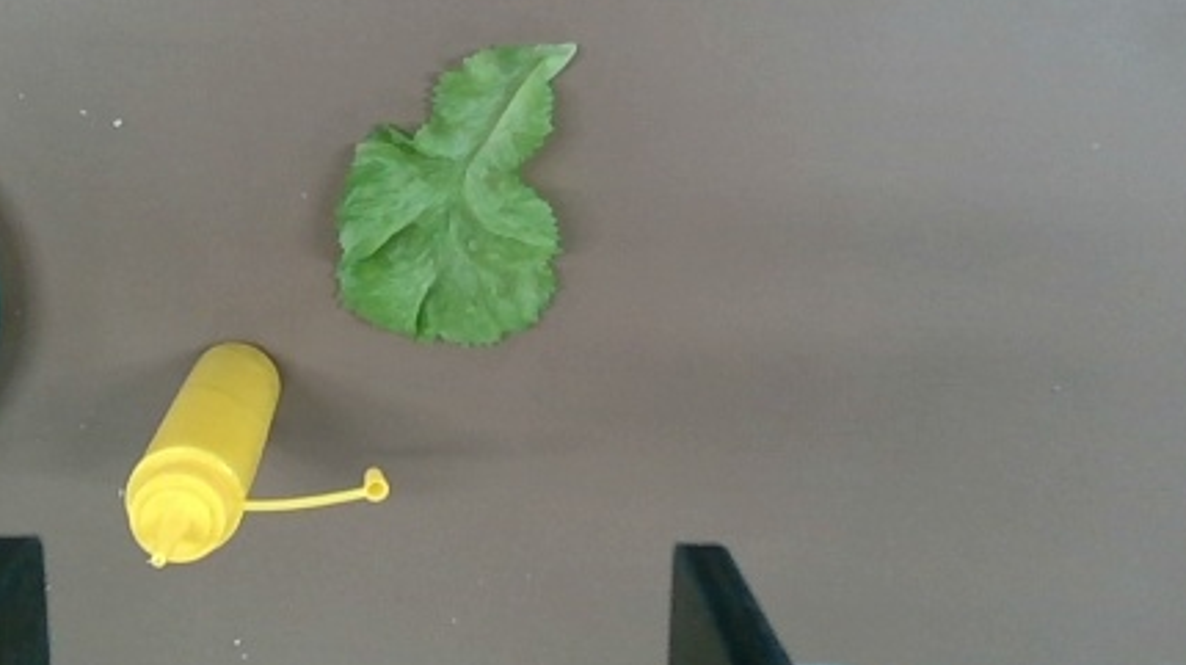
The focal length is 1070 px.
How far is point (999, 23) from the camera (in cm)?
52.9
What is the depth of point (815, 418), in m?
0.568
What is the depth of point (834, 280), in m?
0.554
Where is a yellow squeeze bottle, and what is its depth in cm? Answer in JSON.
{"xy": [191, 481], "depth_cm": 41.9}
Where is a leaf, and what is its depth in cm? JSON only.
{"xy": [448, 238], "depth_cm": 54.3}
